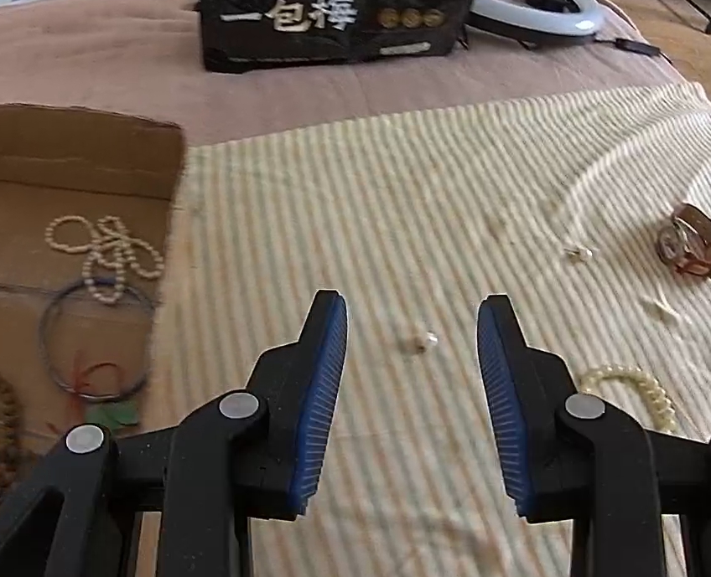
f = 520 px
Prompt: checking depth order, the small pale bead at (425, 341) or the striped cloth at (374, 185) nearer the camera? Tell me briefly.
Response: The closer one is the small pale bead.

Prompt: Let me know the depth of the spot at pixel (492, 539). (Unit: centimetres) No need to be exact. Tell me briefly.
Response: 22 cm from the camera.

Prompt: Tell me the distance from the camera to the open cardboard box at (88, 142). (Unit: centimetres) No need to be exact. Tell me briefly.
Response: Roughly 27 cm.

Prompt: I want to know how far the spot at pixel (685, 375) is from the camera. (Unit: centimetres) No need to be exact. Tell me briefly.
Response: Its depth is about 28 cm.

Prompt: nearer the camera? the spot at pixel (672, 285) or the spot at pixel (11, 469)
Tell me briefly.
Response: The spot at pixel (11, 469), I think.

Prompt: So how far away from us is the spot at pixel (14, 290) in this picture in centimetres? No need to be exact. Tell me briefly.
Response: Close to 25 cm.

